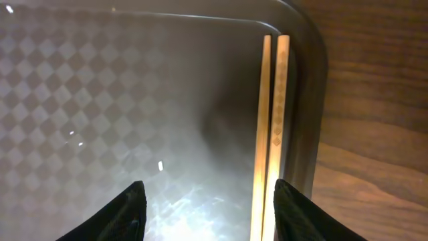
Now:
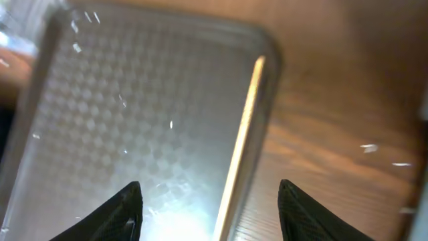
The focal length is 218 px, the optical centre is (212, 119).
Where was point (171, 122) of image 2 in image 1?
[159, 161]
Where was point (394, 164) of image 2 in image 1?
out of view
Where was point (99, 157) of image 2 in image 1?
[58, 229]
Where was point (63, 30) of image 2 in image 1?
out of view
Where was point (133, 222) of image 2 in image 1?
on the gripper
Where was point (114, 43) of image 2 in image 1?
[49, 51]
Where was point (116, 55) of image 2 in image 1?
[56, 69]
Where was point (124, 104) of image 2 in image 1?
[82, 143]
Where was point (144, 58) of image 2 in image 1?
[100, 69]
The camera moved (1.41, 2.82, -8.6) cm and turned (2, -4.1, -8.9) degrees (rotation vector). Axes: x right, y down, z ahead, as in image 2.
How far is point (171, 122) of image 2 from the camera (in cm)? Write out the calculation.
Match in image 1: (159, 161)
Lens distortion: small
Without the rotation = (159, 161) rotated by (-2, 4.1, 8.9) degrees = (169, 161)
Disparity in y = 161 - 122 = 39 px
Pixels from centre = 161 - 119 = 42 px
Depth = (focal length * move down - pixels from centre * move ahead) / disparity = (218 * 2.82 - 42 * (-8.6)) / 39 = (614.76 - (-361.2)) / 39 = 975.96 / 39 = 25.0 cm
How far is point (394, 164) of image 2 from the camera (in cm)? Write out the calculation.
Match in image 1: out of view, so can't triangulate
Estimated depth ≈ 20.7 cm
